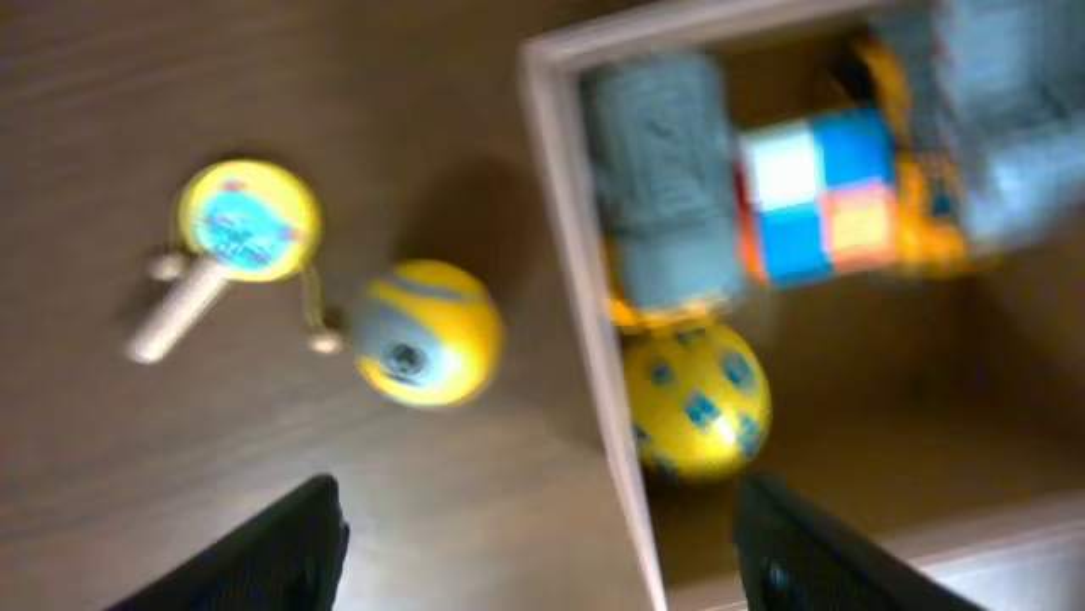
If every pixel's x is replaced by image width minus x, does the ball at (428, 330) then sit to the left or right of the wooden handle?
left
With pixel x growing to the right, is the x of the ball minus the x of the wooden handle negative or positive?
positive
